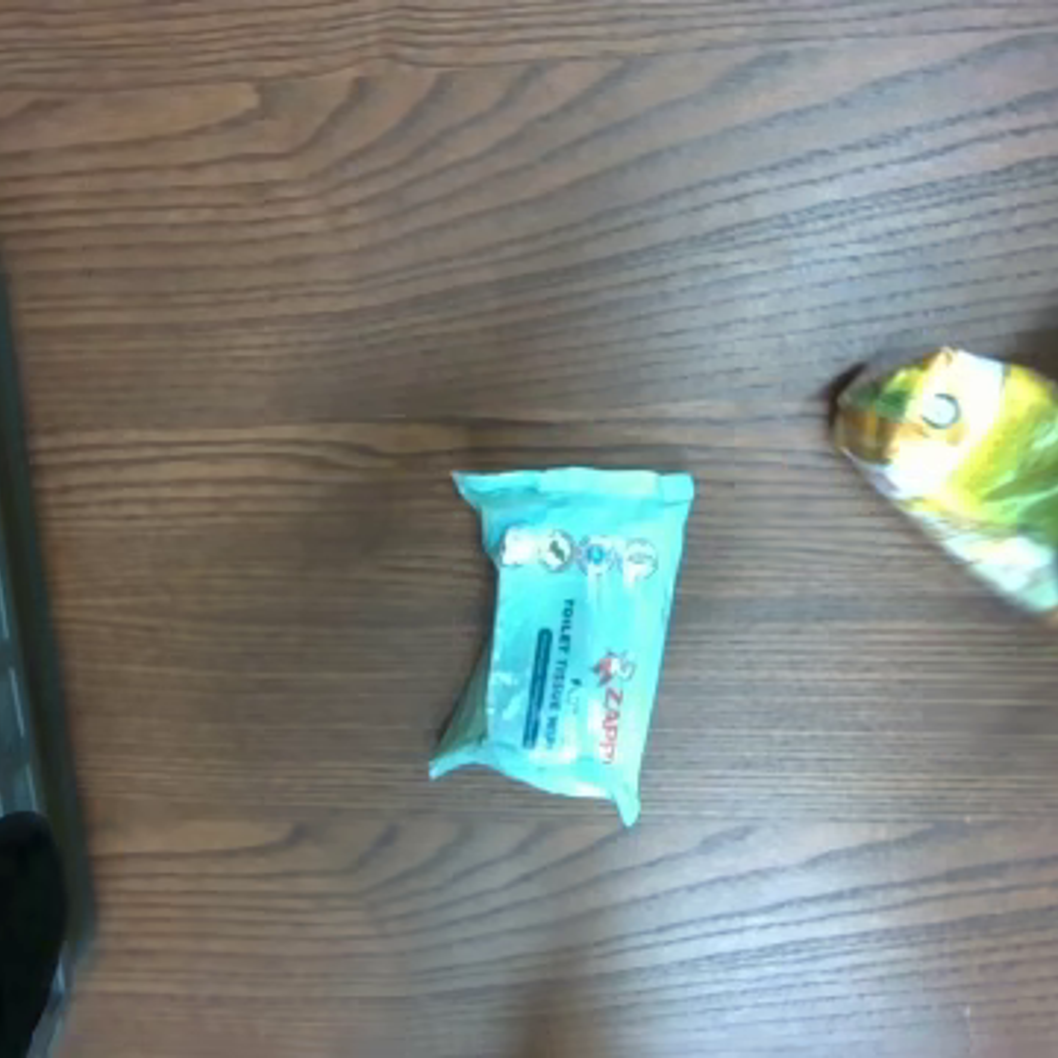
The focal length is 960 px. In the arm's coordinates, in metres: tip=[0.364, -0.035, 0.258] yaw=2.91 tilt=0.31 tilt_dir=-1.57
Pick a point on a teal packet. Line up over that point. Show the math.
Teal packet: at (583, 527)
Spot straight below the gripper: (597, 518)
Gap right in the picture: about -0.004 m
Gap up in the picture: about -0.003 m
Picture right, in the arm's axes = (cos(yaw), sin(yaw)) = (cos(2.91), sin(2.91)) = (-0.973, 0.230)
Picture up, in the arm's axes = (-sin(yaw), cos(yaw)) = (-0.230, -0.973)
Move = gap right * picture right + gap up * picture up = -0.004 * (-0.973, 0.230) + (-0.003) * (-0.230, -0.973) = (0.005, 0.002) m
New position = tip + move = (0.364, -0.035) + (0.005, 0.002) = (0.369, -0.033) m
Distance to move = sqrt(0.005^2 + 0.002^2) = 0.005 m
Lined up to begin with (within 0.02 m)? 0.005 < 0.02, so yes
